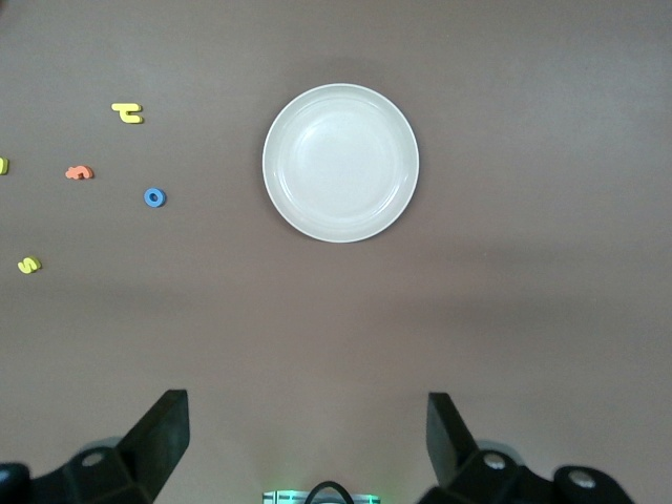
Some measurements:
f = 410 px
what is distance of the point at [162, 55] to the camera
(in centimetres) 50.5 cm
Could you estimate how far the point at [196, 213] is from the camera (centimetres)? 55.6 cm
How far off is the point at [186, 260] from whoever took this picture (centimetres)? 57.3 cm
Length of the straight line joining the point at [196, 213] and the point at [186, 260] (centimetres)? 7.0 cm
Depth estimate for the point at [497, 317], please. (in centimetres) 58.9 cm
